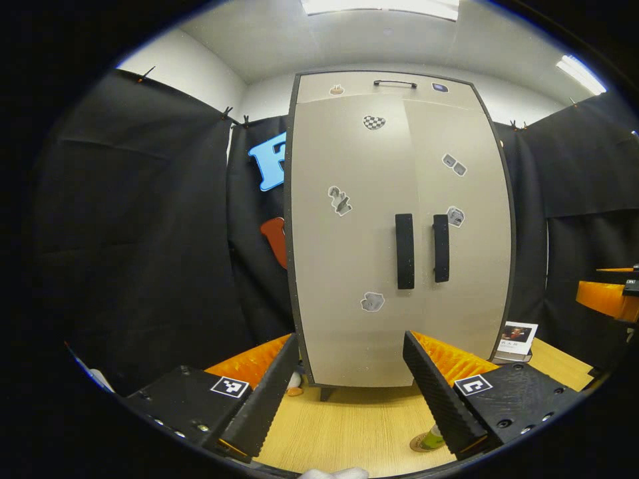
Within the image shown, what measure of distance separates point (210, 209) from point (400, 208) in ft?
2.67

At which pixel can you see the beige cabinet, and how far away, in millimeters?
[391,199], 359 millimeters

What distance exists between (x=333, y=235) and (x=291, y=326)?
0.91 metres

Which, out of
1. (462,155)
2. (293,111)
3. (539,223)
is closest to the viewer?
(462,155)

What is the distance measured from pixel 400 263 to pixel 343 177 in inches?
8.04

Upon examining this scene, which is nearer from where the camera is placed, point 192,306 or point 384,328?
point 384,328

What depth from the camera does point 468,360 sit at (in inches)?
3.03

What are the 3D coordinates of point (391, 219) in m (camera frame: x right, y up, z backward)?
(0.125, 0.041, -0.360)

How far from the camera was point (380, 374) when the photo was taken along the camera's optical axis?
1.242 ft

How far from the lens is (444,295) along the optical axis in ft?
1.22

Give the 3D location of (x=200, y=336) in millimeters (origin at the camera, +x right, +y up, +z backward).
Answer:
(-538, -456, -733)

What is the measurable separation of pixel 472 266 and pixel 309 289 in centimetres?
33.9

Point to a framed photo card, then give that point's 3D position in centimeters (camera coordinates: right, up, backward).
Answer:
[514,338], at (64.6, -39.3, -42.2)

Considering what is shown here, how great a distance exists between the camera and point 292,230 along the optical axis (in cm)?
41.1

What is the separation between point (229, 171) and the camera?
0.98m

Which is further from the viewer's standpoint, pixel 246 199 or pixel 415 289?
pixel 246 199

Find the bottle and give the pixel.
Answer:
(431, 439)

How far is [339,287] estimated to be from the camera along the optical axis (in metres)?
0.39

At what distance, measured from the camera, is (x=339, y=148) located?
0.38 m

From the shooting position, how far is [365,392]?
0.50m
